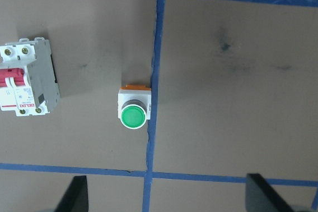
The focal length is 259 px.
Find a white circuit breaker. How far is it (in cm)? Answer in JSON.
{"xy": [23, 81], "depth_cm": 24.6}
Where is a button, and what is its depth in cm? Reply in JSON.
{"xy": [132, 111], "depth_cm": 25.9}
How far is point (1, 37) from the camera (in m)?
0.298
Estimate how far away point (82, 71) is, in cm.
31.0
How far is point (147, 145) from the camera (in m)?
0.341
